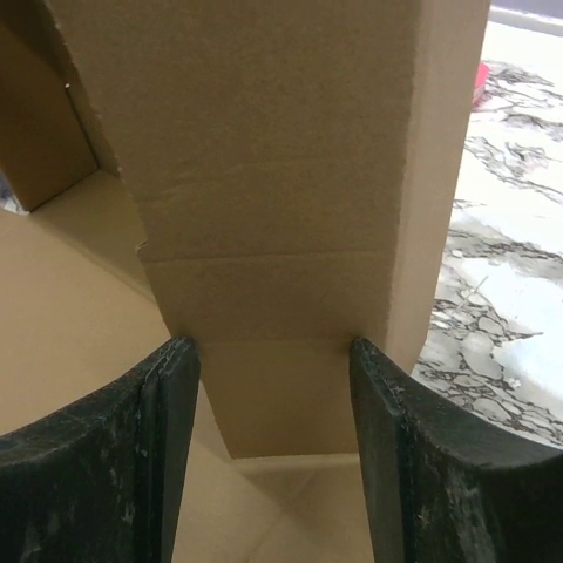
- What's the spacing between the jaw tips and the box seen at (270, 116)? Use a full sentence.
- The straight-line distance between the gripper tips and the box seen at (270, 116) is 7.3 centimeters.
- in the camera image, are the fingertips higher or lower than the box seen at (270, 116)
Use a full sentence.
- In the camera image, the fingertips appear lower than the box seen at (270, 116).
